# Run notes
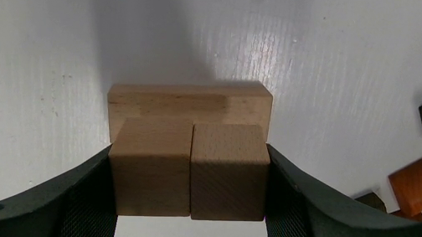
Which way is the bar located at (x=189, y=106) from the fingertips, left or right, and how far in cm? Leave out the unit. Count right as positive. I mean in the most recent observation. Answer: -0.3
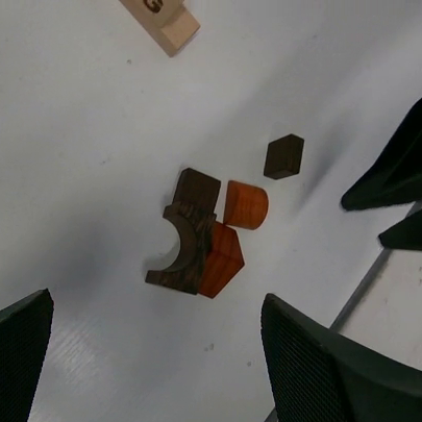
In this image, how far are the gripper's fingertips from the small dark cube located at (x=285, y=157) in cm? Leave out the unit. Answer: 21.6
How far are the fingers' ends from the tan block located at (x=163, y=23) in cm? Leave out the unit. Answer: 22.7
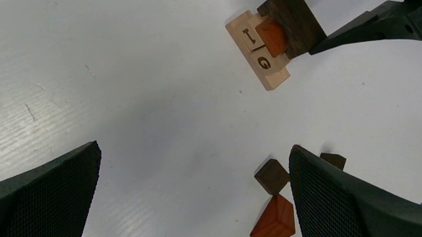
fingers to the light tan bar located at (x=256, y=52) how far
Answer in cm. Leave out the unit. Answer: 22.4
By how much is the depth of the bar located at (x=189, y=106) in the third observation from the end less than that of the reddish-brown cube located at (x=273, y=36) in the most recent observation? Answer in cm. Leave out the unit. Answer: 14.0
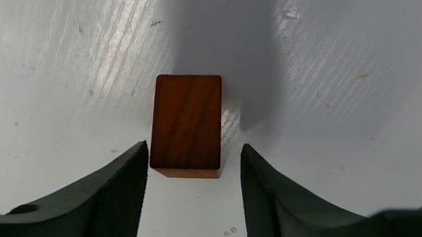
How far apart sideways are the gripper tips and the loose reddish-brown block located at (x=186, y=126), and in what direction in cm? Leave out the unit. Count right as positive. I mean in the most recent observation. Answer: -0.2
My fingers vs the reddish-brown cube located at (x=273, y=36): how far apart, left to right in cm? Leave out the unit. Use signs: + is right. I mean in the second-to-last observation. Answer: 6.9
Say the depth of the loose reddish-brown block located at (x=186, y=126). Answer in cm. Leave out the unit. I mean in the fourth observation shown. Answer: 14.0
